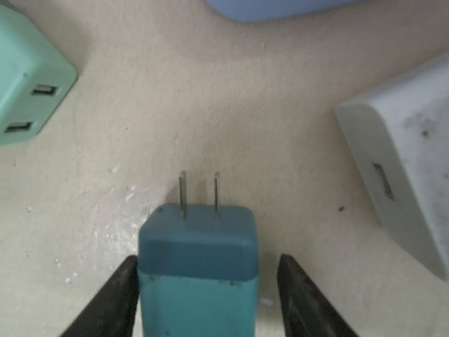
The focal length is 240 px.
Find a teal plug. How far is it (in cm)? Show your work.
Location: (198, 248)
Endpoints: (138, 262), (257, 262)
Size in the image = 257 - 138 = 119 px
True size ~ 4.0 cm
Distance = focal length * true size / size in the image = 240 * 4.0 / 119 = 8.1 cm
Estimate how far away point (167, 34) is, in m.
0.099
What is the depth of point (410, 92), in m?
0.064
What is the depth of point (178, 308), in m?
0.081
